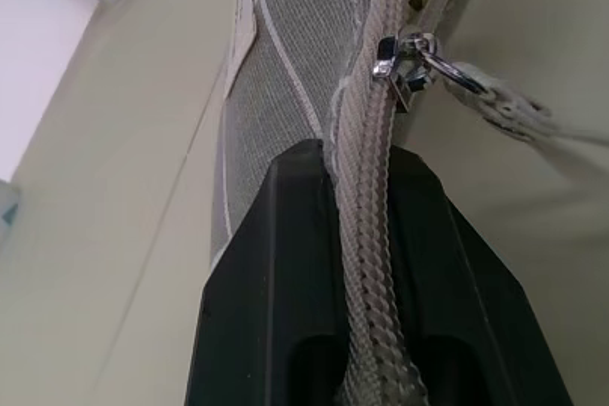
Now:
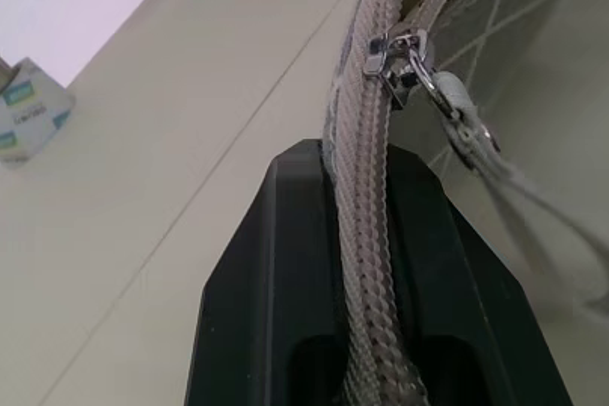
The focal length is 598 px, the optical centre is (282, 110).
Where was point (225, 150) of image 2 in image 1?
[170, 203]
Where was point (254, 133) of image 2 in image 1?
[193, 179]
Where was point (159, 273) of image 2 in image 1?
[137, 345]
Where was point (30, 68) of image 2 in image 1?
out of view
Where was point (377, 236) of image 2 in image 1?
on the gripper
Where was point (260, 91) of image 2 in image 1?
[189, 135]
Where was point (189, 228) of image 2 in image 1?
[154, 291]
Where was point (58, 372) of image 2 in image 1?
out of view
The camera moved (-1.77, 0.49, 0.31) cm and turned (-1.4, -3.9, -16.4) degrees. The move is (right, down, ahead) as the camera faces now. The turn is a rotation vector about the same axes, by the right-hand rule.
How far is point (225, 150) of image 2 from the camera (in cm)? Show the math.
Match in image 1: (170, 203)
Lens distortion: small
Without the rotation = (170, 203) rotated by (1.4, 3.9, 16.4) degrees = (192, 158)
Parallax in x = 192 - 225 = -33 px
Pixels from centre = 192 - 282 = -90 px
Depth = (focal length * move right - pixels from centre * move ahead) / parallax = (598 * (-1.77) - (-90) * 0.31) / (-33) = (-1058.46 - (-27.9)) / (-33) = -1030.56 / (-33) = 31.2 cm
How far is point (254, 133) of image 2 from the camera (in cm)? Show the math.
Match in image 1: (193, 179)
Lens distortion: small
Without the rotation = (193, 179) rotated by (1.4, 3.9, 16.4) degrees = (220, 142)
Parallax in x = 220 - 254 = -34 px
Pixels from centre = 220 - 282 = -62 px
Depth = (focal length * move right - pixels from centre * move ahead) / parallax = (598 * (-1.77) - (-62) * 0.31) / (-34) = (-1058.46 - (-19.22)) / (-34) = -1039.24 / (-34) = 30.6 cm
